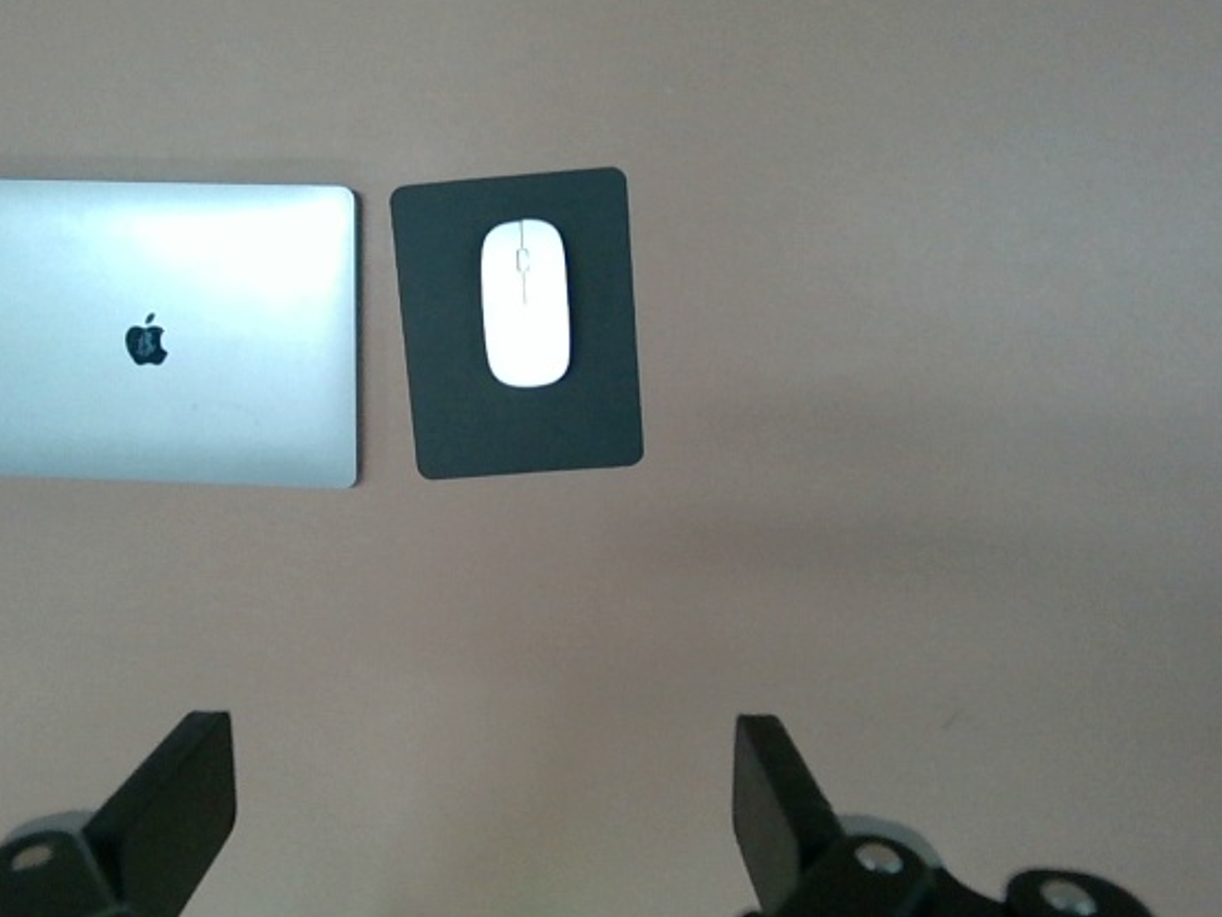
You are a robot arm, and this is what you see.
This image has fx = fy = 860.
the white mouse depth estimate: 58.4 centimetres
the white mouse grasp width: 5.6 centimetres
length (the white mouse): 11.3 centimetres
